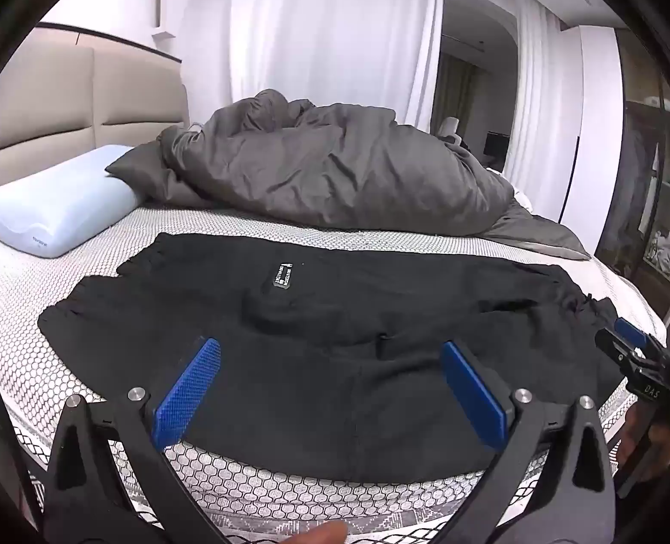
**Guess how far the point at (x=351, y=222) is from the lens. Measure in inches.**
Estimated at 23.9 inches.

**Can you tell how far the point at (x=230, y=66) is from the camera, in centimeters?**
It's about 133.2 centimeters away.

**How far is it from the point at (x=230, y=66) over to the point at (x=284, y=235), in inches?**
Best guess: 67.3 inches.

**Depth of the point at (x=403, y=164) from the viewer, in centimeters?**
Its depth is about 58.3 centimeters.

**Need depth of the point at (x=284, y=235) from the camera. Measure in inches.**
The point at (x=284, y=235) sits about 21.0 inches away.

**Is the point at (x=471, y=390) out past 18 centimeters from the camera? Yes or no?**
No

